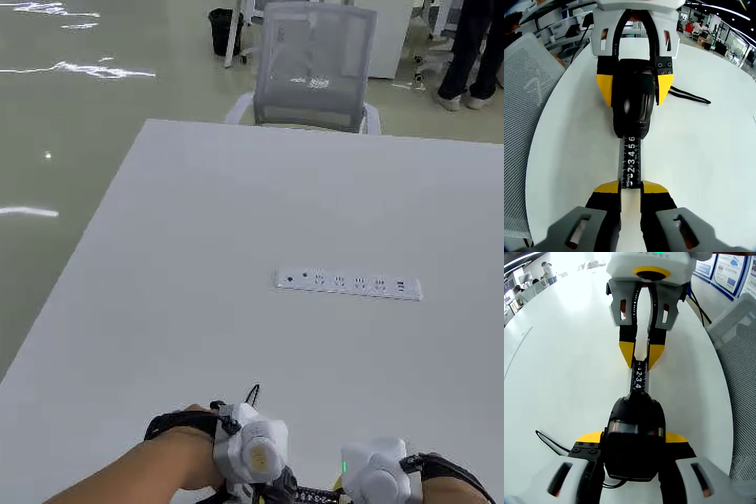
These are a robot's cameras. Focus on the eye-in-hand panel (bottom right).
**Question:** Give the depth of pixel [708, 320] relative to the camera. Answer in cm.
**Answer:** Roughly 163.9 centimeters from the viewpoint.

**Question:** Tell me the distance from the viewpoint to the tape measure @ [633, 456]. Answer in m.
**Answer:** I'd estimate 0.059 meters.

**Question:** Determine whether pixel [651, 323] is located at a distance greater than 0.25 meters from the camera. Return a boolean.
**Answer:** False

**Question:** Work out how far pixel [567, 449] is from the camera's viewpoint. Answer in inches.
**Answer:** Its depth is about 4.8 inches.

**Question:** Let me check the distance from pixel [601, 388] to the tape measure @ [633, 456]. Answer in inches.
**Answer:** I'd say 4.7 inches.

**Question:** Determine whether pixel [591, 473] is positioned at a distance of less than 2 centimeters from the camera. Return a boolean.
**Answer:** False

